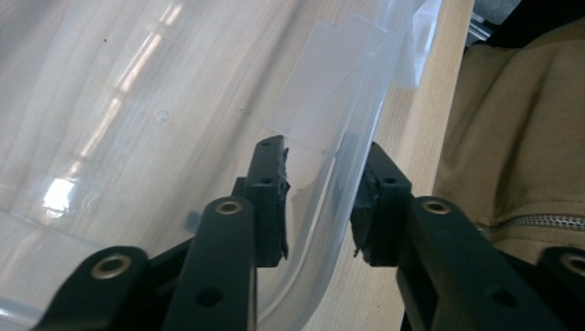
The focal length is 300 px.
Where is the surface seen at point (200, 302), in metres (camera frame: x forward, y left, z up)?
(0.051, 0.016, -0.023)

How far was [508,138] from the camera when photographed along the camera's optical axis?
235 mm

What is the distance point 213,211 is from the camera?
7.4 centimetres

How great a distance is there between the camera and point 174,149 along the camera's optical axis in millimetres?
160

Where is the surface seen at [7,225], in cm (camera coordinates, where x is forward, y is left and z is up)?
(13.5, 12.9, -2.7)

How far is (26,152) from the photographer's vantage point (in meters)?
0.14

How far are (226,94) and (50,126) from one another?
8.9 cm

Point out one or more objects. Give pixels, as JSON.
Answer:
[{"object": "white latch", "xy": [318, 97]}]

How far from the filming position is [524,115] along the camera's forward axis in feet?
0.79

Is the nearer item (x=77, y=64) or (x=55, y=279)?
(x=55, y=279)

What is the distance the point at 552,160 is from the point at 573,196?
1.17 inches

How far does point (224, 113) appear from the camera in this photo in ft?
0.56

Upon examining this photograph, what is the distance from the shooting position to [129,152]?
6.06 inches

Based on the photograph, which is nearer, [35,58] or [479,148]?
[35,58]

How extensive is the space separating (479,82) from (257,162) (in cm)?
27.1

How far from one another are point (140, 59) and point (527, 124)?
0.894 feet

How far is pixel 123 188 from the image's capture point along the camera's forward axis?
15.0 centimetres

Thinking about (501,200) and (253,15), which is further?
(501,200)
